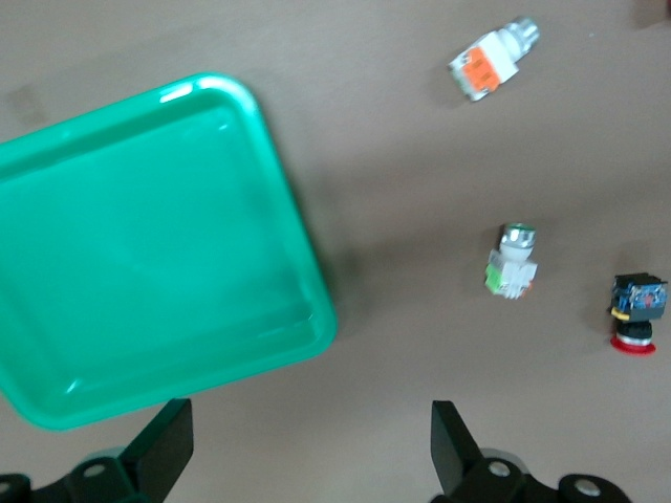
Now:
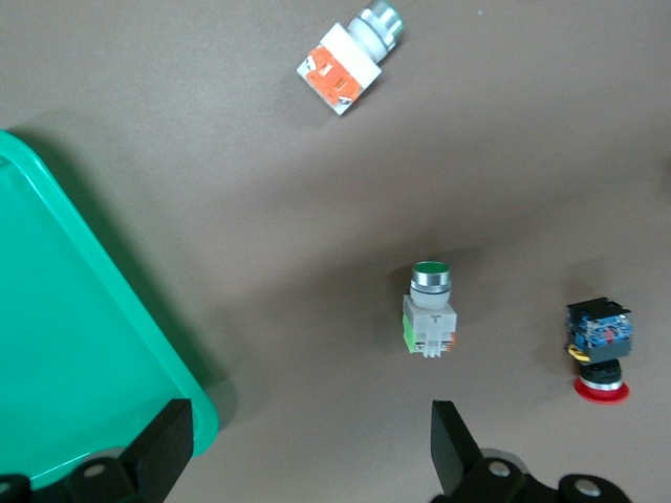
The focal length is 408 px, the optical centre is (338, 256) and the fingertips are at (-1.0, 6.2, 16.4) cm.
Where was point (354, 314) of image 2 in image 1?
[450, 261]
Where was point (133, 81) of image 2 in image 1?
[322, 54]
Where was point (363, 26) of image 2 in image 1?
[509, 35]
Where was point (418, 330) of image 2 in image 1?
[506, 275]
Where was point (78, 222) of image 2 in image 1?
[273, 156]
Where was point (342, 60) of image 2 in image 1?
[492, 59]
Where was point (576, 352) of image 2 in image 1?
[618, 312]
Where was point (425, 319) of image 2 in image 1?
[513, 267]
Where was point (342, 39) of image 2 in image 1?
[494, 43]
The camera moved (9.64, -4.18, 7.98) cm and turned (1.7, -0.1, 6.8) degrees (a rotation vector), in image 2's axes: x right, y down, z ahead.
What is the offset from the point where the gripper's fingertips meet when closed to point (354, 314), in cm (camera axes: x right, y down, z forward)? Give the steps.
Match in image 1: (450, 261)
Lens distortion: small
With the camera's turn undone = (450, 261) rotated by (-1.7, 0.1, -6.8) degrees = (451, 260)
Shift in x = 451 - 354 = 97 px
Pixels from centre = 451 - 338 = 113 px
Depth = (focal length * move right - pixels from centre * move ahead) / shift = (408 * 9.64 - 113 * 7.98) / 97 = (3933.12 - 901.74) / 97 = 3031.38 / 97 = 31.3 cm
Right of the camera = (x - centre x) * depth / focal length = (354 - 338) * 31.3 / 408 = 1.2 cm
Down from the camera = (y - centre y) * depth / focal length = (314 - 256) * 31.3 / 408 = 4.4 cm
Offset = (right, down, depth) - fingertips = (1.2, 4.4, 31.3) - (-1.0, 6.2, 16.4) = (2.2, -1.8, 14.9) cm
Would the fingertips close on that exact spot? no
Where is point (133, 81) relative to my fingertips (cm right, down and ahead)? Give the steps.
Match in image 1: (322, 54)
Lens distortion: small
With the camera's turn undone = (322, 54) rotated by (-1.7, 0.1, -6.8) degrees = (300, 72)
Shift in x = 300 - 133 = 167 px
Pixels from centre = 300 - 338 = -38 px
Depth = (focal length * move right - pixels from centre * move ahead) / shift = (408 * 9.64 - (-38) * 7.98) / 167 = (3933.12 - (-303.24)) / 167 = 4236.36 / 167 = 25.4 cm
Right of the camera ≈ -13.0 cm
Down from the camera ≈ -11.0 cm
Offset = (right, down, depth) - fingertips = (-13.0, -11.0, 25.4) - (-1.0, 6.2, 16.4) = (-12.0, -17.2, 9.0) cm
Would the fingertips close on that exact spot? no
